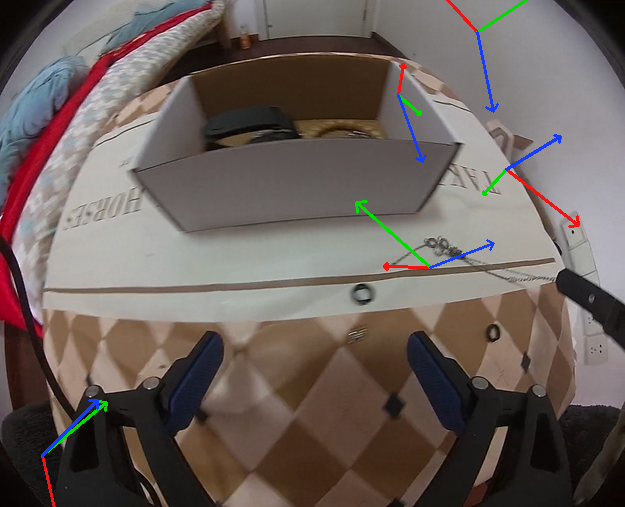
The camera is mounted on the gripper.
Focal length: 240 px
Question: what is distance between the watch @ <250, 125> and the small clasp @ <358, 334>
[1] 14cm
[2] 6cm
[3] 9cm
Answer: 1

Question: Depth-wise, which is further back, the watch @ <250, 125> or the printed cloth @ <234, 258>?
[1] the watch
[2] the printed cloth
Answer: 2

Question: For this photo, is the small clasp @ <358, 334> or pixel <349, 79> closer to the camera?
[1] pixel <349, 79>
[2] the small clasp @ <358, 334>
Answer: 2

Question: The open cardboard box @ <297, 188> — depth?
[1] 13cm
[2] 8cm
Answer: 1

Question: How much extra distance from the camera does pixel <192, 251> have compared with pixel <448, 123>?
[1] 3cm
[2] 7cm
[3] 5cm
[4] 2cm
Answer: 3

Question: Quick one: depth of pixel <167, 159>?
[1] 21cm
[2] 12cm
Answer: 2

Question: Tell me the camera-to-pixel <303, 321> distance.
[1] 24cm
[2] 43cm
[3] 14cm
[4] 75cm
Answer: 3

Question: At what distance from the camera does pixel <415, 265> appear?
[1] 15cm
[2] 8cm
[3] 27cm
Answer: 1

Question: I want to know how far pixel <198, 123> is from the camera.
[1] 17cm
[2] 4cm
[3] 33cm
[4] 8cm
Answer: 1

